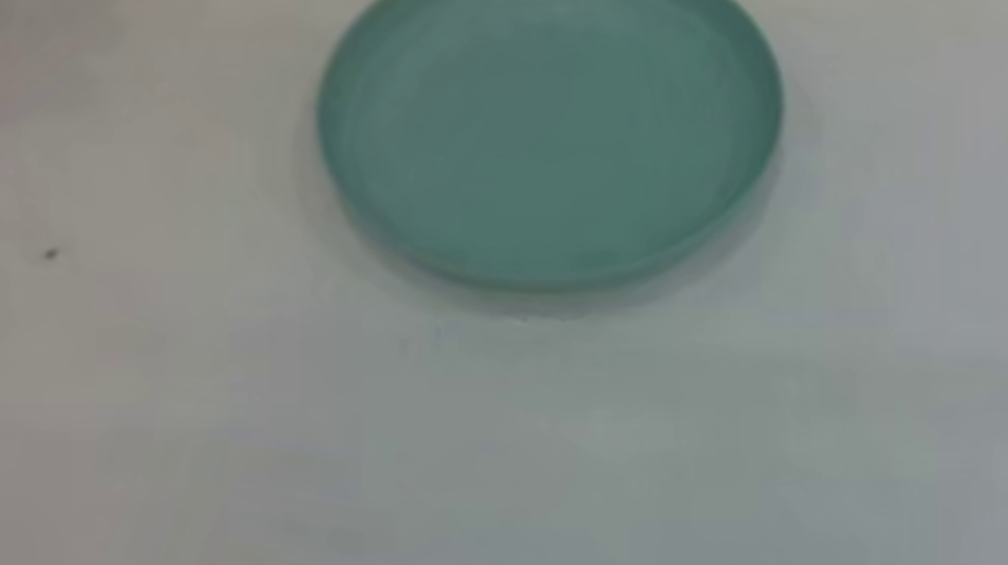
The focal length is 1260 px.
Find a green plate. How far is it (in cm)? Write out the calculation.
Position in the image: (549, 113)
Endpoints: (316, 117), (782, 117)
Size in pixels = 782 - 316 = 466 px
Real size ≈ 20.6 cm
Distance = focal length × real size / size in pixels = 1260 × 20.6 / 466 = 55.7 cm
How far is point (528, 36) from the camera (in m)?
0.599
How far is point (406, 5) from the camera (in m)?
0.599
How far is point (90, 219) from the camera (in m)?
0.548
